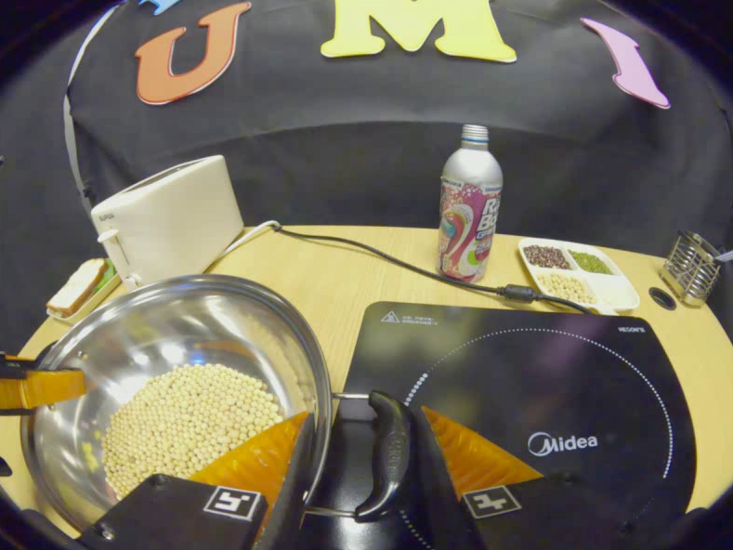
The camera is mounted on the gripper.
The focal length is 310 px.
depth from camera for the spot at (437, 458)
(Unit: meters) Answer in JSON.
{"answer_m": 0.090}
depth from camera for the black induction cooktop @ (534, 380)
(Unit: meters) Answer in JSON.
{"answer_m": 0.166}
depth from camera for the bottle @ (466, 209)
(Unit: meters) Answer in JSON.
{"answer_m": 0.302}
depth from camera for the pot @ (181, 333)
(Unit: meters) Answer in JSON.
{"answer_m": 0.232}
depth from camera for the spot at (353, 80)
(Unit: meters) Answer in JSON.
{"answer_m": 0.461}
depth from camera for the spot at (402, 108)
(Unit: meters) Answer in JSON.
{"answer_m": 0.484}
